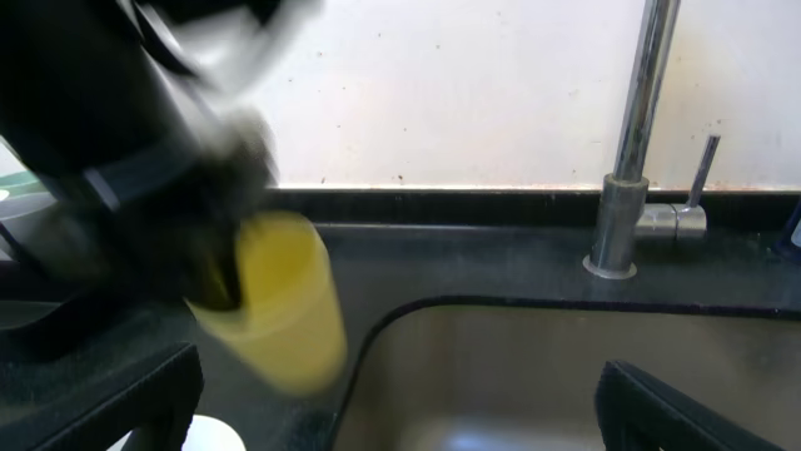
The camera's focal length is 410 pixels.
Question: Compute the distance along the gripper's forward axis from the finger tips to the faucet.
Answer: 26.2 centimetres

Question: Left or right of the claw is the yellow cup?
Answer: left

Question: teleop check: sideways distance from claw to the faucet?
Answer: right 18.7 centimetres

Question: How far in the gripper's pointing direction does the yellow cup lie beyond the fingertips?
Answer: 10.8 centimetres

